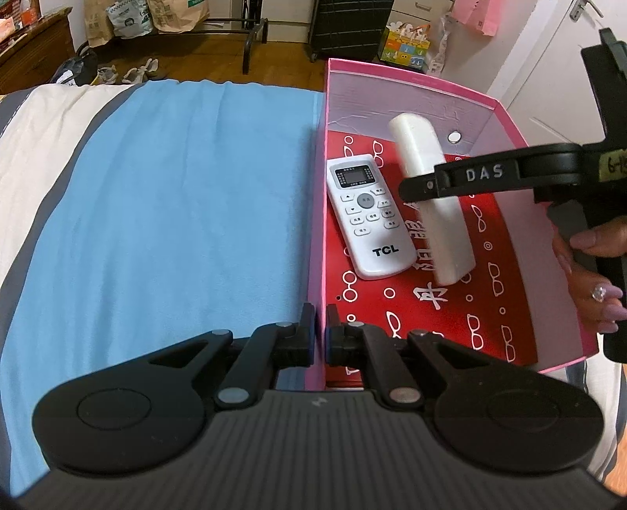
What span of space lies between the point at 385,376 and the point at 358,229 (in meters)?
0.18

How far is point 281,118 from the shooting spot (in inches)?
13.50

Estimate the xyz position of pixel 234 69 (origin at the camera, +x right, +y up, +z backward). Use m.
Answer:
(-0.379, 0.796, -1.115)

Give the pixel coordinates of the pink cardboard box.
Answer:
(318, 220)

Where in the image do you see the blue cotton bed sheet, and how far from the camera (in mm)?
(176, 204), 259 mm

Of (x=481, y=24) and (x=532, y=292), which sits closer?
(x=532, y=292)

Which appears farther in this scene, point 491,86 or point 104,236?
point 491,86

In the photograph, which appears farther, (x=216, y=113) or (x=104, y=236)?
(x=216, y=113)

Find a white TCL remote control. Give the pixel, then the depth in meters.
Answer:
(370, 218), 0.248 meters

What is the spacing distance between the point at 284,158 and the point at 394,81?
0.14 metres

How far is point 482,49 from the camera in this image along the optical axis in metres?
0.98

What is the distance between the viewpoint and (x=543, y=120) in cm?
103.9

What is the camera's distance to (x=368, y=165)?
0.904 ft

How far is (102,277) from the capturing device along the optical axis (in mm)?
208

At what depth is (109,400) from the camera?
0.157 feet

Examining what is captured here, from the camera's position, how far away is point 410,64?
1381 millimetres

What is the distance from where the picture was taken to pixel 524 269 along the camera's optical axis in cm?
23.4

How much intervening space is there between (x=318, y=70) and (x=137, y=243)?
4.270 ft

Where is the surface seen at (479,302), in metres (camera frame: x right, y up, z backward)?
(0.140, -0.049, -0.225)

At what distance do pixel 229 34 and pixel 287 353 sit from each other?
1.79m
